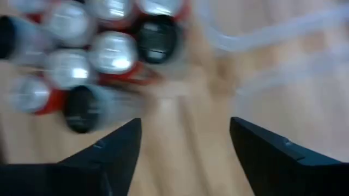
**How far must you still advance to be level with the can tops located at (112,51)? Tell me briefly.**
About 13.6 cm.

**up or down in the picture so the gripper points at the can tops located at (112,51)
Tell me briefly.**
Go up.

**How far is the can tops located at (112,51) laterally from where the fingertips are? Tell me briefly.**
Should be 9.1 cm to the left.

